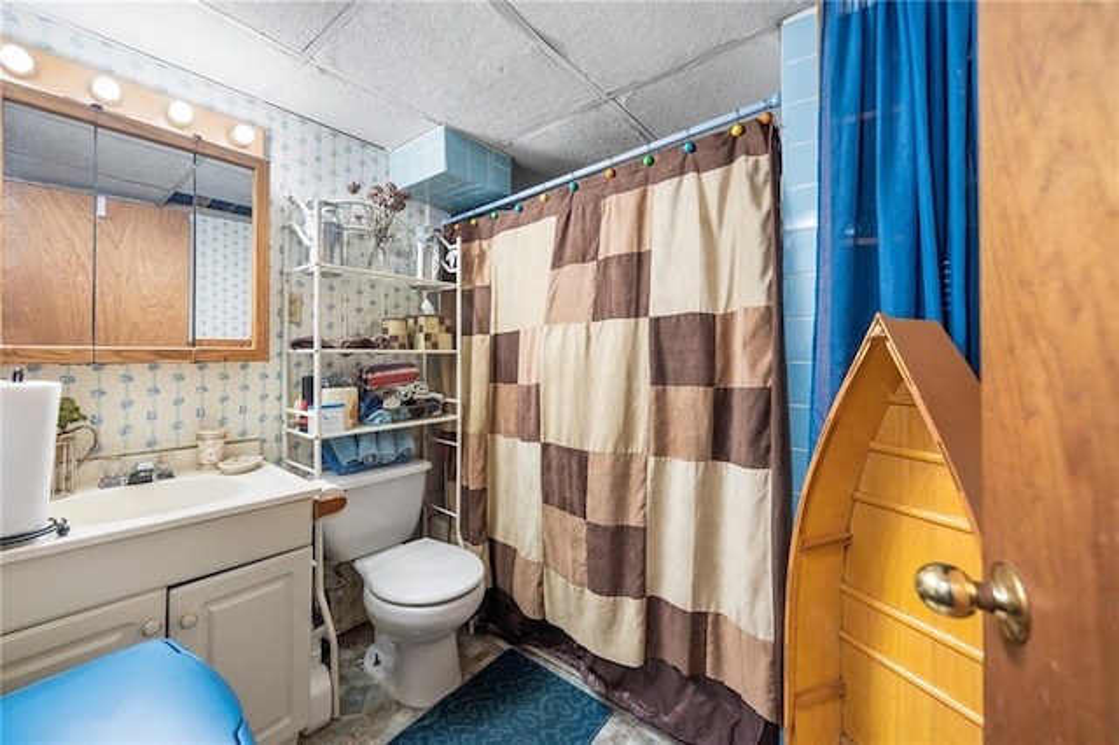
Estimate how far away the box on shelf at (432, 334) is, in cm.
200.2
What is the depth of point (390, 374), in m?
1.866
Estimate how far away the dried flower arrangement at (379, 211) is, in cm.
178.2
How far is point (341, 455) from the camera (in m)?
1.727
